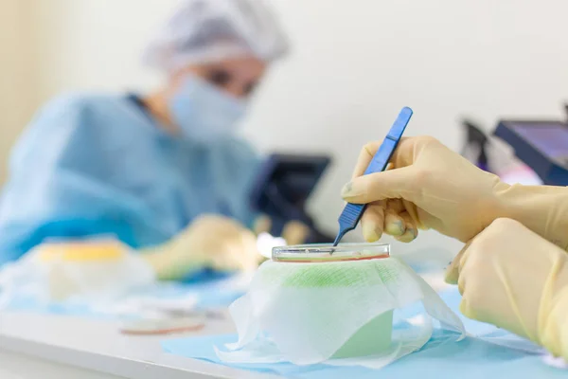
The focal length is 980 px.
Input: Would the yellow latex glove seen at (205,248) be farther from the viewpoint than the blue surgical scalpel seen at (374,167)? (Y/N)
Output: Y.
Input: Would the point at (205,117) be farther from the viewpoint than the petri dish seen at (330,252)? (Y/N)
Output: Y.
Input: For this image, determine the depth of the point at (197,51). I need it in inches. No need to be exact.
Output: Roughly 66 in from the viewpoint.
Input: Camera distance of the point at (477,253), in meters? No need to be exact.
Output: I'd estimate 0.66 m.
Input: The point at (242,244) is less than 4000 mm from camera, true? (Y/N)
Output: Y.
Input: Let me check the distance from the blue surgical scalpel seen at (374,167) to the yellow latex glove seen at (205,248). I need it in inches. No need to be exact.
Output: approx 30 in
